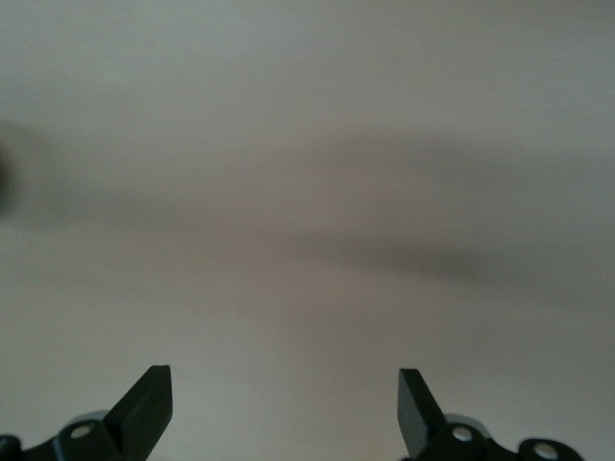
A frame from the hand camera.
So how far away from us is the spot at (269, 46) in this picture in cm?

34.9 centimeters.

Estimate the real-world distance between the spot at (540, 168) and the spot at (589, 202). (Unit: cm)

6.4 centimeters.

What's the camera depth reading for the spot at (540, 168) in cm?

36.6 centimeters.

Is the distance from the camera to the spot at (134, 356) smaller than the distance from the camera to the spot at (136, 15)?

Nope.

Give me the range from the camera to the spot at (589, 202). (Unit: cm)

37.4 centimeters.

